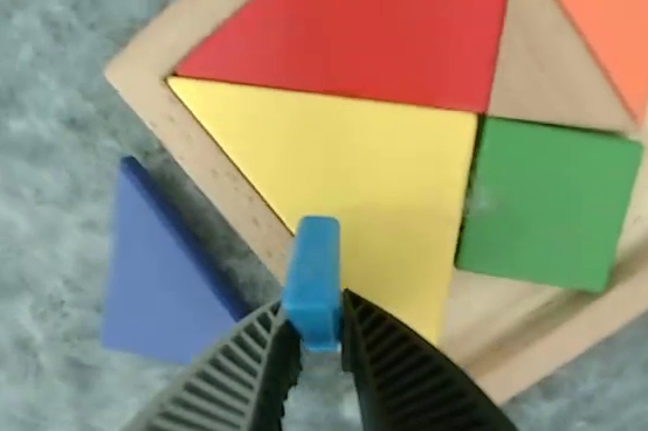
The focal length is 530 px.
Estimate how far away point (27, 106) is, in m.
0.13
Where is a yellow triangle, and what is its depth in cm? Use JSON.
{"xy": [381, 166], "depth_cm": 12.0}
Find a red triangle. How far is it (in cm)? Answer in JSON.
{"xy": [405, 32], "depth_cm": 11.3}
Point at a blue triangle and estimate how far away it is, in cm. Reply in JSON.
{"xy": [171, 305], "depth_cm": 13.0}
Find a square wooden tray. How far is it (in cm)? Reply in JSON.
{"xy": [509, 329], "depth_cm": 13.6}
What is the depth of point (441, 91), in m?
0.12
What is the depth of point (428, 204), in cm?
12.2
